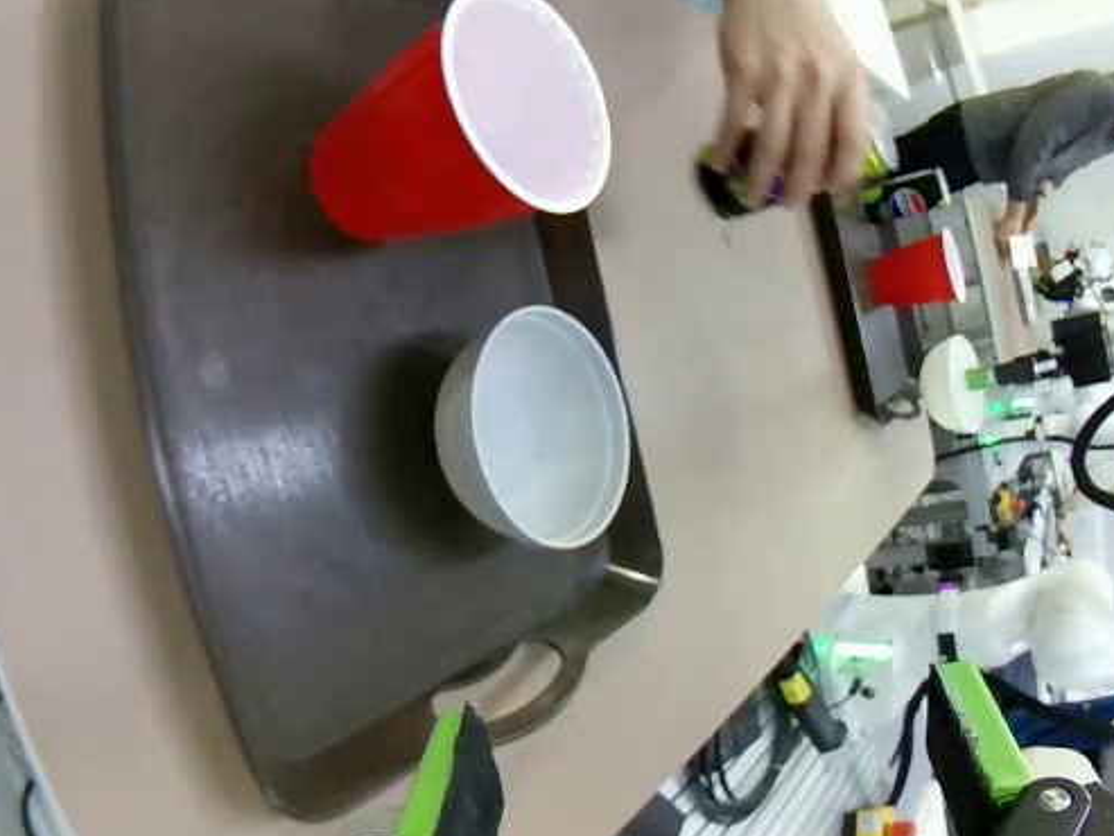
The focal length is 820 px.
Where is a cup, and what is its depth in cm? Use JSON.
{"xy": [918, 272], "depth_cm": 103.8}
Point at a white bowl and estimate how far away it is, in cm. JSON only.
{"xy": [532, 425], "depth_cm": 40.9}
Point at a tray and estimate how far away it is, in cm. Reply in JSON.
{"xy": [351, 595], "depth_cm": 31.7}
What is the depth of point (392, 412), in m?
0.35
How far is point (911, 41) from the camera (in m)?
3.90
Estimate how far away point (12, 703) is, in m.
0.18
